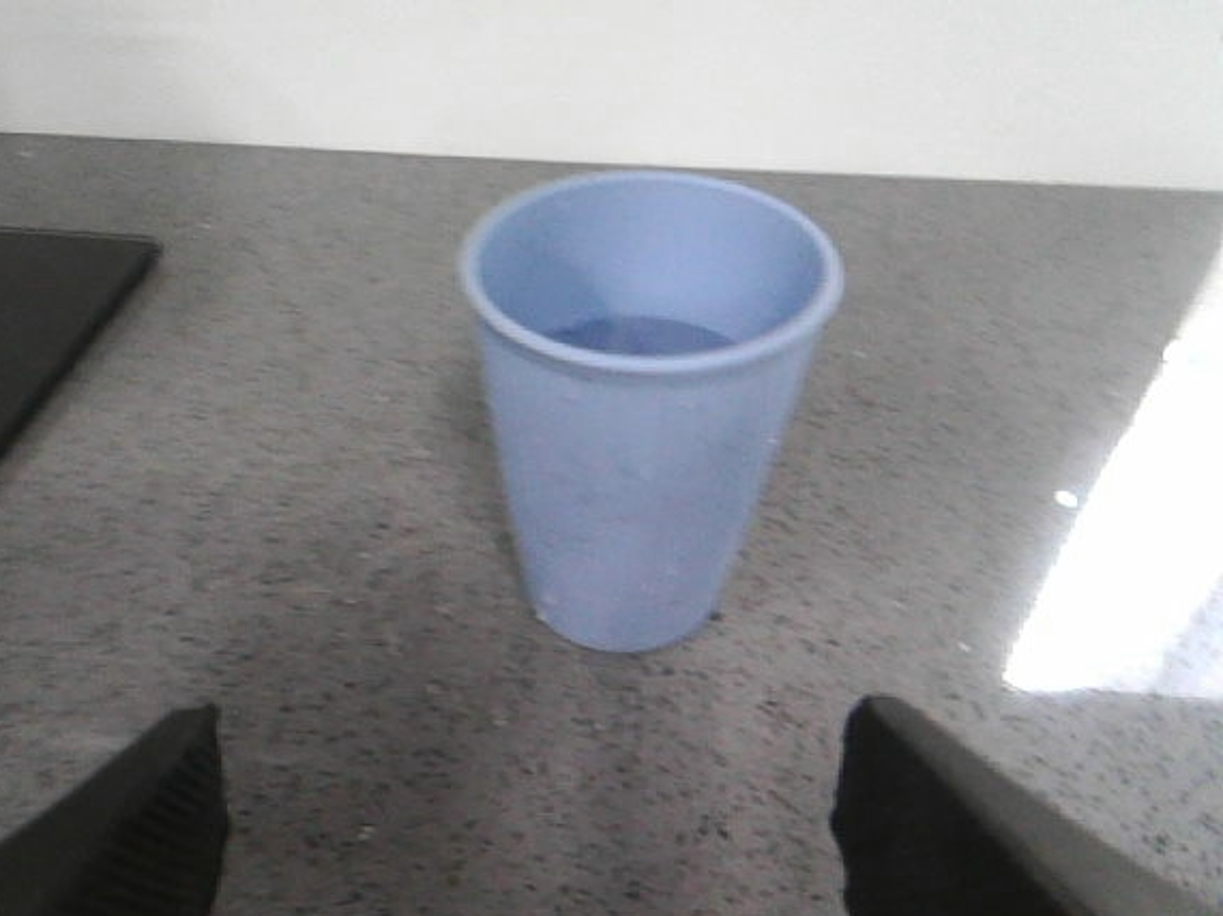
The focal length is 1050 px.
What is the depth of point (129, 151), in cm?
50.9
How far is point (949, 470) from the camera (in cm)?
33.9
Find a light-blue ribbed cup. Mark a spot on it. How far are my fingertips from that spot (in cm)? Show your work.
Where the fingertips would meet: pixel (550, 777), depth ≈ 11.7 cm
Light-blue ribbed cup: pixel (653, 305), depth ≈ 27.8 cm
Ahead = object depth − fingertip depth = 27.8 − 11.7 = 16.1 cm
Right of the fingertips ≈ 2.8 cm
Down from the fingertips ≈ -8.1 cm
Total distance = √(ahead² + right² + down²) = √(16.1² + 2.8² + (-8.1)²) = 18.2 cm
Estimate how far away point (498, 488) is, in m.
0.33
